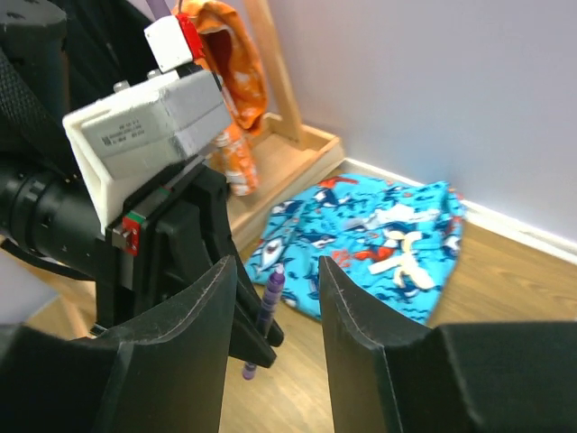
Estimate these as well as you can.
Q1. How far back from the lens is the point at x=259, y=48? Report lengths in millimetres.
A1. 644 millimetres

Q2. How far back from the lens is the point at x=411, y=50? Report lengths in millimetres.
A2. 494 millimetres

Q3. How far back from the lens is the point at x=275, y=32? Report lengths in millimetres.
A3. 607 millimetres

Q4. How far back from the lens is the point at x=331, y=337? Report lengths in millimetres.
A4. 102 millimetres

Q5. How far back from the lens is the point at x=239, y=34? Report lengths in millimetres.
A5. 476 millimetres

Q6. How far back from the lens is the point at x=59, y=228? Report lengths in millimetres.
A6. 175 millimetres

